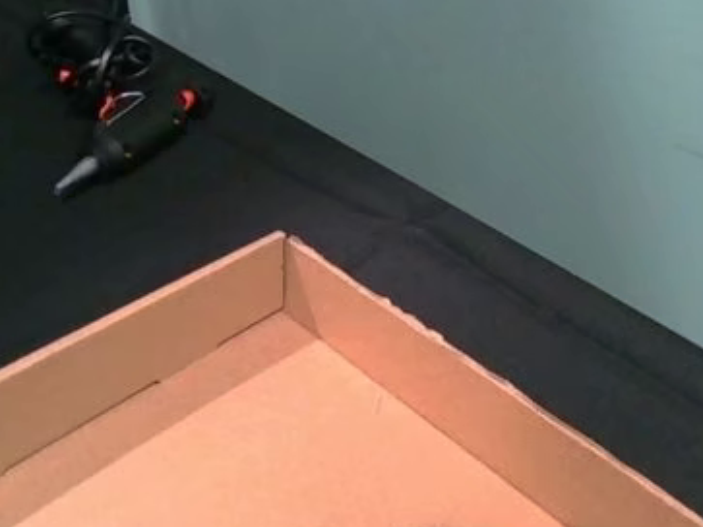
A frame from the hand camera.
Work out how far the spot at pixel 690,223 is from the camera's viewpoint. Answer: 61.2cm
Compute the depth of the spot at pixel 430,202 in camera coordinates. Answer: 40.5cm
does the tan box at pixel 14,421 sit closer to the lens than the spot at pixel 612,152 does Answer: Yes
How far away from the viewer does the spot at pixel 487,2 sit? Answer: 66.4cm
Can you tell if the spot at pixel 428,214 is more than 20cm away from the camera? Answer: Yes
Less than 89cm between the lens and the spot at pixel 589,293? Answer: Yes
